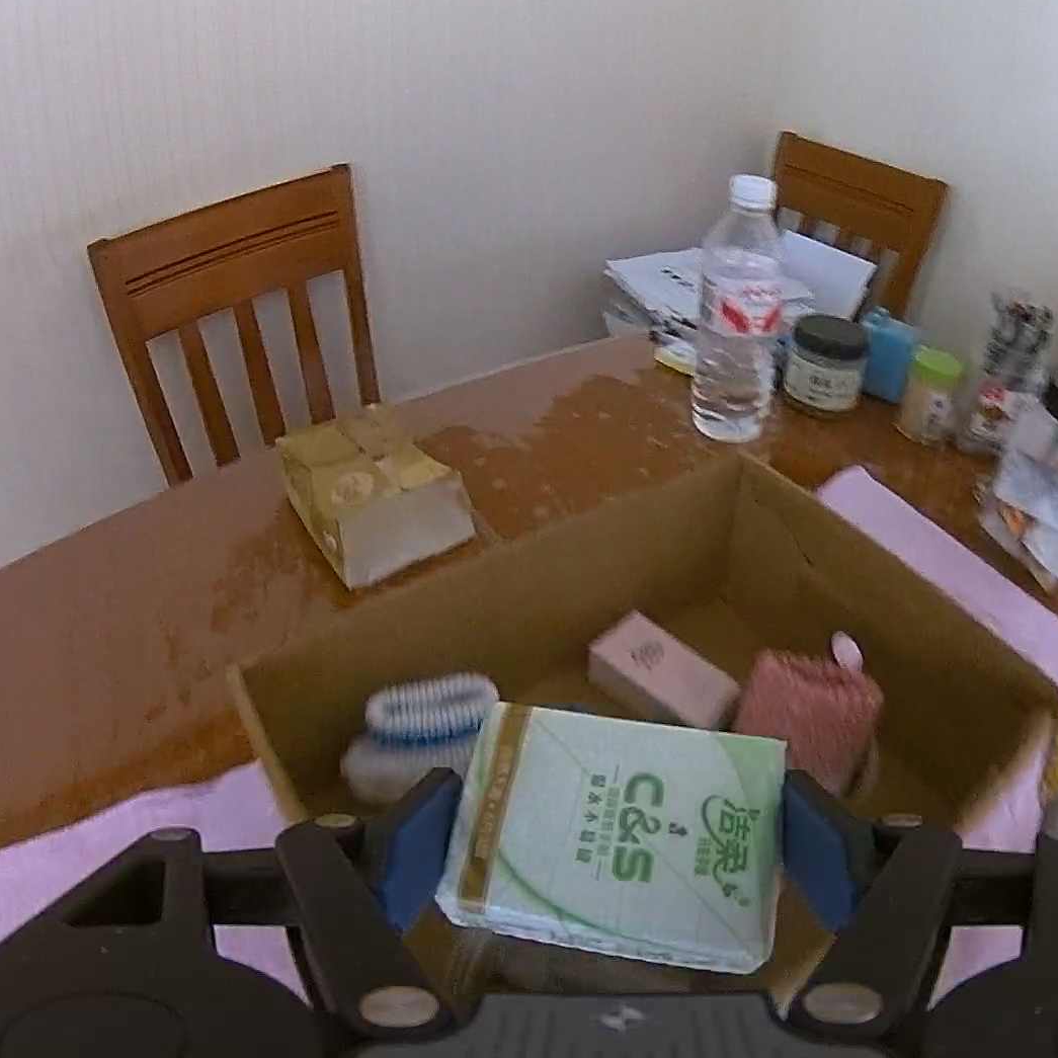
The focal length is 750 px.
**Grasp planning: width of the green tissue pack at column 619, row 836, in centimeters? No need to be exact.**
6 centimeters

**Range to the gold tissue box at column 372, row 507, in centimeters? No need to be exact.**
44 centimeters

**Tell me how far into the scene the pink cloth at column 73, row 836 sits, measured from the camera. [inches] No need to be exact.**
12 inches

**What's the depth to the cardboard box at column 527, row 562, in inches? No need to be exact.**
14 inches

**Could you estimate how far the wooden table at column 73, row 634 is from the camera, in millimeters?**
415 millimeters

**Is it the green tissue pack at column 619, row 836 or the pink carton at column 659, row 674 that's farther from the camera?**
the pink carton

